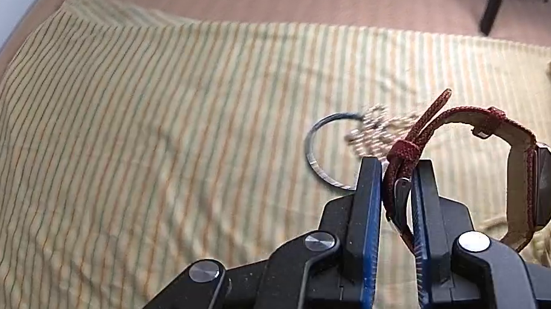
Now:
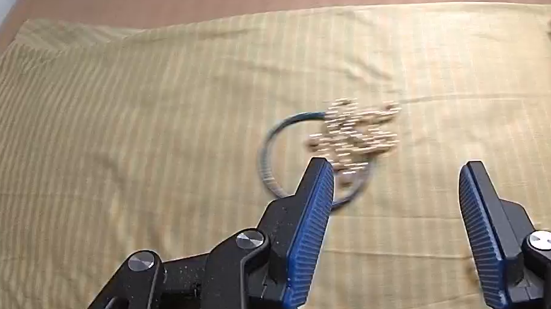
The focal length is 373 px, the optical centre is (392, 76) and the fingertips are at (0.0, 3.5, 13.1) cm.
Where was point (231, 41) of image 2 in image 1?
[281, 44]
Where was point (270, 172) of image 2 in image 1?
[313, 157]
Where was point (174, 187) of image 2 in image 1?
[225, 160]
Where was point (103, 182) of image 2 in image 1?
[155, 150]
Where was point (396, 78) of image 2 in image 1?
[421, 93]
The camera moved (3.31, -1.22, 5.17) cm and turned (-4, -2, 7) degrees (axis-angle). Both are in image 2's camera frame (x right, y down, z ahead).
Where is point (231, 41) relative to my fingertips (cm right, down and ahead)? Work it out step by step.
Same point in image 1: (281, 44)
Lens distortion: too large to triangulate
Depth by eye ≈ 26.6 cm
Right of the camera ≈ -12.4 cm
Down from the camera ≈ -2.7 cm
Offset = (right, down, depth) − fingertips = (-12.4, -2.7, 26.6) − (0.0, 3.5, 13.1) = (-12.4, -6.2, 13.5) cm
Between the fingers? no
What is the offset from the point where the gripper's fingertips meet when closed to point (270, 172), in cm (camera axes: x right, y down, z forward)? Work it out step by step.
Same point in image 1: (313, 157)
Lens distortion: too large to triangulate
Depth by eye ≈ 21.2 cm
Right of the camera ≈ -7.4 cm
Down from the camera ≈ 5.8 cm
Offset = (right, down, depth) − fingertips = (-7.4, 5.8, 21.2) − (0.0, 3.5, 13.1) = (-7.4, 2.3, 8.1) cm
Between the fingers? no
